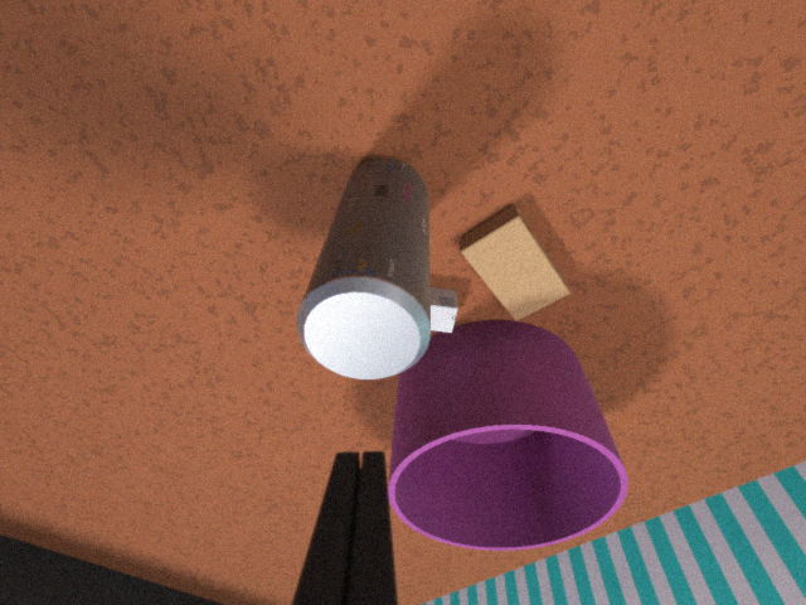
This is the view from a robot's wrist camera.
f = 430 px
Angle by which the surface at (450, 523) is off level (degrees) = 90
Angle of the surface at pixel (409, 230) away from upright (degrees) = 0
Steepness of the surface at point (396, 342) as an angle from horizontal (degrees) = 0
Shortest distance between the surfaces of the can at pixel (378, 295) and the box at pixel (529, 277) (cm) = 2.9
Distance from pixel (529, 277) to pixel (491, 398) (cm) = 8.3
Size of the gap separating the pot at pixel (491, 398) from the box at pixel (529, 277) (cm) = 1.2
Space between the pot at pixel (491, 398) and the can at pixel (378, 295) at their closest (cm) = 8.8
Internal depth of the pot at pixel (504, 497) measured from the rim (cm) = 9.5
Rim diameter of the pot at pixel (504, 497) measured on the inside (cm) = 15.2
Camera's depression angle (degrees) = 53
